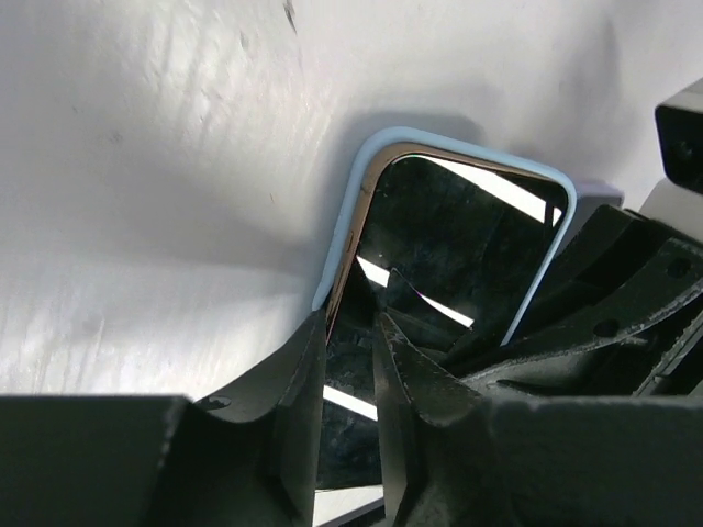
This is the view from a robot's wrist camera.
Q: Is the separation between the phone located at column 439, row 253 and the tool tip below 0.1 meters?
A: yes
Q: pointing line of jaws within 0.01 meters of the light-blue case located at column 341, row 220
A: no
Q: How far away does the light-blue case located at column 341, row 220 sit from the point where this was shot? Reply in plain English.
A: The light-blue case located at column 341, row 220 has a depth from the camera of 0.151 meters.
